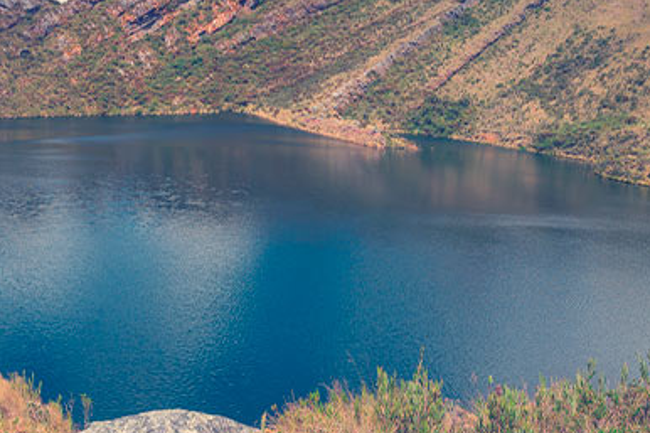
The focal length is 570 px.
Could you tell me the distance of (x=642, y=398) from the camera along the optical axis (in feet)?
61.7

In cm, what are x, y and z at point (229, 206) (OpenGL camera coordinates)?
(-1255, 105, -7107)

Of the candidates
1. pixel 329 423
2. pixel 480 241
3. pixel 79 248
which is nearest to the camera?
pixel 329 423

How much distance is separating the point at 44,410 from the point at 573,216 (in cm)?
7033

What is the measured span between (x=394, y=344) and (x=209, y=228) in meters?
30.6

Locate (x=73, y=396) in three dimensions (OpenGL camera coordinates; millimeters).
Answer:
(-12587, -9019, -25888)

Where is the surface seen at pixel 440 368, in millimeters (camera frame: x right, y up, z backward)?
(6309, -8893, -33669)

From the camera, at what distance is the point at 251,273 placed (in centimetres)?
4686

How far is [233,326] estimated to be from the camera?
119 feet

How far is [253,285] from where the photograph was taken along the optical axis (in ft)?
145

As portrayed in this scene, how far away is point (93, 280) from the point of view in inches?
1652

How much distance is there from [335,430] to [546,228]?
60056 mm

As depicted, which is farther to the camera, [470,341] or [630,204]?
[630,204]

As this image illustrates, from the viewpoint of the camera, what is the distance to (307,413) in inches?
802

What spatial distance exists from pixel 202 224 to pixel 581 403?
155ft

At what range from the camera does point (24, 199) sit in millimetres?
68533

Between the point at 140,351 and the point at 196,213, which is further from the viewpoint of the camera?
the point at 196,213

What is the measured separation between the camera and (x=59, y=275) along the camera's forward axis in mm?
42398

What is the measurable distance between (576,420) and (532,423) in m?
1.49

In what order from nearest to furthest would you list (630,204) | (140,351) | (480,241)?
1. (140,351)
2. (480,241)
3. (630,204)

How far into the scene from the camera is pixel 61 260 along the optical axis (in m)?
46.2

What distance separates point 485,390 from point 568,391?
35.0 ft
